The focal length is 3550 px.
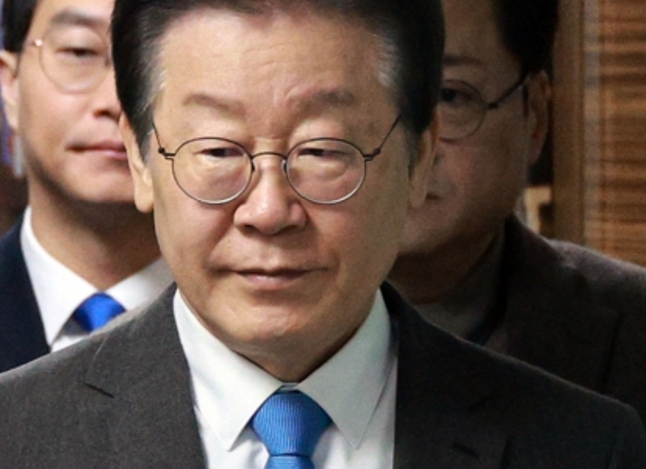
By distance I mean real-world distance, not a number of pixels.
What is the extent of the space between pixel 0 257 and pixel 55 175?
18cm

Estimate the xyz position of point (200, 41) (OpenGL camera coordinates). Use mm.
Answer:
(-126, 200, -3674)

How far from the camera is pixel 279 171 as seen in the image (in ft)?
11.8

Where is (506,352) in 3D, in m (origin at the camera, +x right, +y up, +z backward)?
(0.26, -0.17, -5.05)

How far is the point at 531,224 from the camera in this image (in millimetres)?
7424

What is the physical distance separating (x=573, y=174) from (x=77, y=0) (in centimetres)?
166

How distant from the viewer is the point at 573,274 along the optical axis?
5.26 meters

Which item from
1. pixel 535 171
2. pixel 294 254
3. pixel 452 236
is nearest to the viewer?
pixel 294 254

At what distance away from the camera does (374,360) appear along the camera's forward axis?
3.95 metres

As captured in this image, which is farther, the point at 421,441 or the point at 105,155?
the point at 105,155

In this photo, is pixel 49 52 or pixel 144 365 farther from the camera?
pixel 49 52

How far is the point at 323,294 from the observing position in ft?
12.1

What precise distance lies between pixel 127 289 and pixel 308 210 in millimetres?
2315

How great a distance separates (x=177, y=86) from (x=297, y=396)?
0.38m

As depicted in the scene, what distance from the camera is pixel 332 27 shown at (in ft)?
12.1

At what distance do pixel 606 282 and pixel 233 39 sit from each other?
1785 millimetres

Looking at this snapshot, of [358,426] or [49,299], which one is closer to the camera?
[358,426]

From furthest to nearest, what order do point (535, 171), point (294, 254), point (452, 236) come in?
1. point (535, 171)
2. point (452, 236)
3. point (294, 254)

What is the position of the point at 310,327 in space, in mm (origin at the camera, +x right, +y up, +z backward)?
(-13, -96, -3679)

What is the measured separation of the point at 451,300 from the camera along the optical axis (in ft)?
16.9

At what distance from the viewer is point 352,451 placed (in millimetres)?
3857

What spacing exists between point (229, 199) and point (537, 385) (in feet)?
1.72

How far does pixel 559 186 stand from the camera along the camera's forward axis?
737 centimetres
